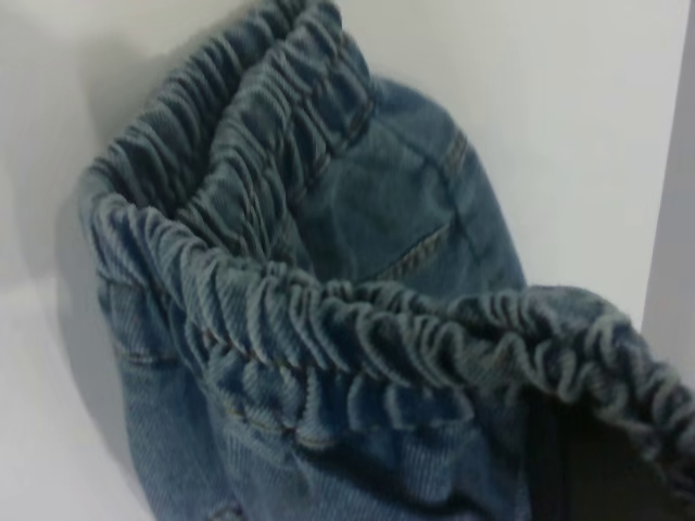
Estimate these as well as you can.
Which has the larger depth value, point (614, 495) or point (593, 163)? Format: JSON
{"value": "point (593, 163)"}
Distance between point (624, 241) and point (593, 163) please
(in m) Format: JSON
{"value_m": 0.087}
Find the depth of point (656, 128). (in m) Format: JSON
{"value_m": 0.434}
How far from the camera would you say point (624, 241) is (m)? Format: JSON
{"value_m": 0.454}
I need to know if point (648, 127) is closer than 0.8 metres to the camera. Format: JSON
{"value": true}
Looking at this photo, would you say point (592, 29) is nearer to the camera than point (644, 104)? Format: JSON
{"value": true}
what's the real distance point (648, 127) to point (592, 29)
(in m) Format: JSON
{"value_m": 0.106}
